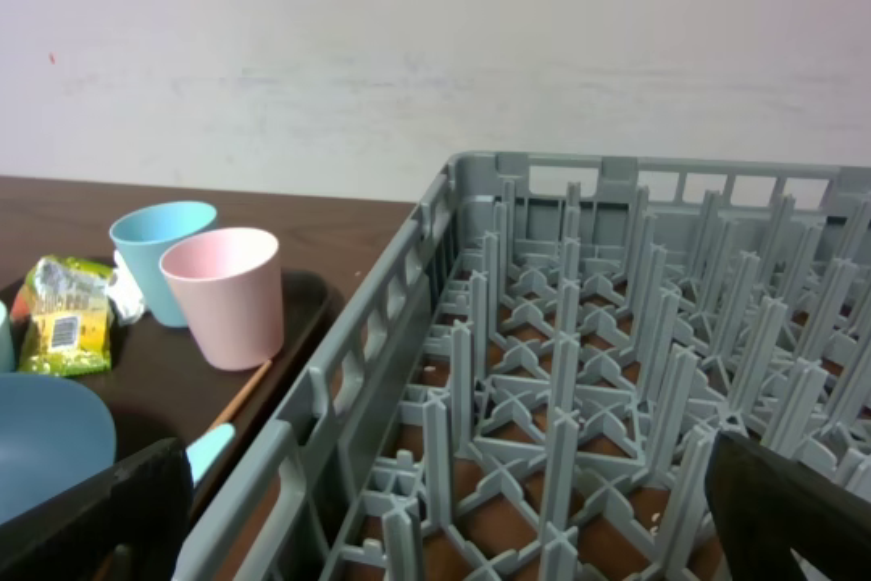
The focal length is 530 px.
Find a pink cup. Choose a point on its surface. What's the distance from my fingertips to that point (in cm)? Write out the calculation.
Where the fingertips would meet: pixel (442, 480), depth ≈ 9.5 cm
Pink cup: pixel (239, 291), depth ≈ 33.5 cm
Ahead = object depth - fingertip depth = 33.5 - 9.5 = 24.0 cm
Right of the fingertips ≈ -13.0 cm
Down from the fingertips ≈ -3.3 cm
Straight-line distance = √(ahead² + right² + down²) = √(24.0² + (-13.0)² + (-3.3)²) = 27.5 cm
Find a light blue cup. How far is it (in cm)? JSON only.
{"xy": [160, 225], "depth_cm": 42.0}
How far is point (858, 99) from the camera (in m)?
0.485
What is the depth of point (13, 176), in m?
0.779
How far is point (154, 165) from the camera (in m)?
0.711
